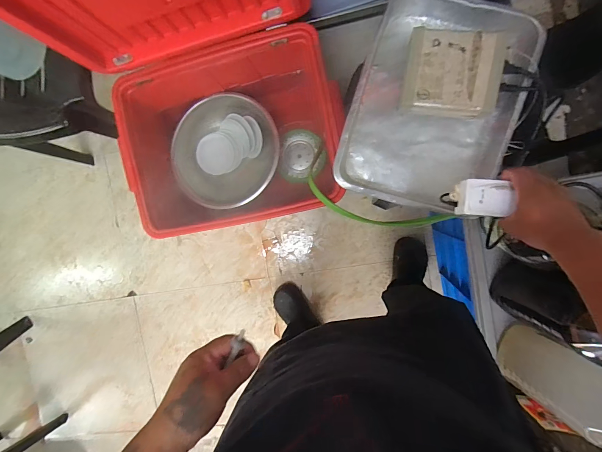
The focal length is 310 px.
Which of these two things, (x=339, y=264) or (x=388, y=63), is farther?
(x=339, y=264)

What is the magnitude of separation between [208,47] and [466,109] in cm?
67.4

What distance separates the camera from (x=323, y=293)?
45.26 inches

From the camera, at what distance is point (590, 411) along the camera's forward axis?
0.549 meters

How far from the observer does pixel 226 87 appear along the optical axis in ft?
3.215

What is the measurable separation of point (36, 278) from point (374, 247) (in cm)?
150.5

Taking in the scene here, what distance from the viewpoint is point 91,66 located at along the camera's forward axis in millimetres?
786

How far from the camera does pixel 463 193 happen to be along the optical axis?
514mm

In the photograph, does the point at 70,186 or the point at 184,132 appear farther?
the point at 70,186

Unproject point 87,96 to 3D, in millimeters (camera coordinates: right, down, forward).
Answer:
(-574, -347, 824)

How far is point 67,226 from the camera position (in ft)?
4.378

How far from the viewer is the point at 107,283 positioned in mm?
1295

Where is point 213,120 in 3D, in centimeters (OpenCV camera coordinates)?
(-29.5, -35.5, 103.7)

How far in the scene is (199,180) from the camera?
1.087 metres

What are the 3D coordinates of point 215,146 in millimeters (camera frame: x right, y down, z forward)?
(-291, -272, 1048)

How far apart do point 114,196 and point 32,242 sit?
44.7 centimetres

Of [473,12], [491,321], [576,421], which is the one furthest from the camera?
[491,321]

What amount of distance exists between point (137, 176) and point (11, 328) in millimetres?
952

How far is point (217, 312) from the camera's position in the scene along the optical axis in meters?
1.256

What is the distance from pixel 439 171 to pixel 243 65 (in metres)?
0.646

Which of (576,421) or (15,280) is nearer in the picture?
(576,421)

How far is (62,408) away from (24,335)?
1.190ft

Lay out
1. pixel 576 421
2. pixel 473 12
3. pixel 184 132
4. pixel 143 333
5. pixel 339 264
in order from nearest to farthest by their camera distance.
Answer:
pixel 576 421 < pixel 473 12 < pixel 184 132 < pixel 339 264 < pixel 143 333
